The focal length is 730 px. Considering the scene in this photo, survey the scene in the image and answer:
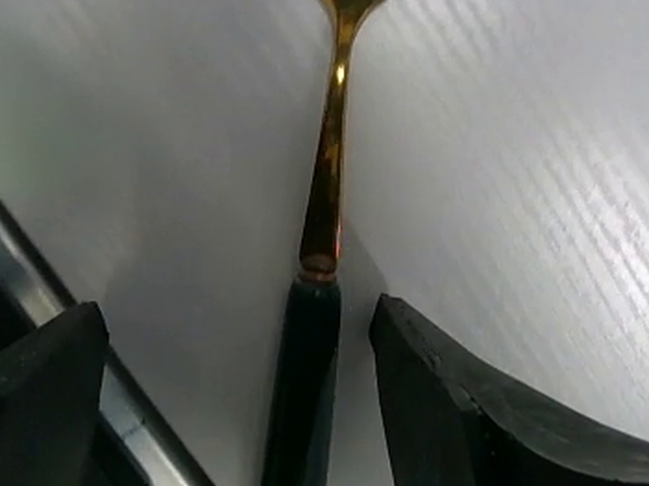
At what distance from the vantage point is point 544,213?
14.8 cm

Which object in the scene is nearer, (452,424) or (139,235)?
(452,424)

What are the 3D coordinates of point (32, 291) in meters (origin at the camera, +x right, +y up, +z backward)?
(-0.063, -0.010, -0.154)

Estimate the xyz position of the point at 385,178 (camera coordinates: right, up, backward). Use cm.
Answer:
(1.2, 1.3, -14.7)

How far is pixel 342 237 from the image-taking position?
5.91 inches

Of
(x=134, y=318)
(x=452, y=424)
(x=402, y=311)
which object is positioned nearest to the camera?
(x=452, y=424)

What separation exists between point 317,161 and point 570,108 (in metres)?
0.049

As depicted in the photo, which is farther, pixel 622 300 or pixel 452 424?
pixel 622 300

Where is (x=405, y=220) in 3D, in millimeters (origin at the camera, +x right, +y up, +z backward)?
(16, 5, -149)

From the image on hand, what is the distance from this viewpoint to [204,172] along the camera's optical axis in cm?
14.9

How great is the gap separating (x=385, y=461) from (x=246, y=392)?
0.110 feet

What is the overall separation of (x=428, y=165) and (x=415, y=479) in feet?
0.204

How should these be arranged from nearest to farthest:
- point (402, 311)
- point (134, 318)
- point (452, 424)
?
point (452, 424) < point (402, 311) < point (134, 318)

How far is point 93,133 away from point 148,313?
40 millimetres

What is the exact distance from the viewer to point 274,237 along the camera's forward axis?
15.1cm

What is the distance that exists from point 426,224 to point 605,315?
4.1 centimetres

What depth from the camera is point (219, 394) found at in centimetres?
16.0

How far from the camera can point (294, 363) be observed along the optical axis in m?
0.151

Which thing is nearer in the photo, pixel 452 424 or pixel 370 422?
pixel 452 424

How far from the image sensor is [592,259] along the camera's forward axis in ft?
0.490

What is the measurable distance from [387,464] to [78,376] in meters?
0.073

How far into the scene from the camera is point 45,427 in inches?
4.08

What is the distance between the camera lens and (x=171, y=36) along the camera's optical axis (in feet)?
0.468
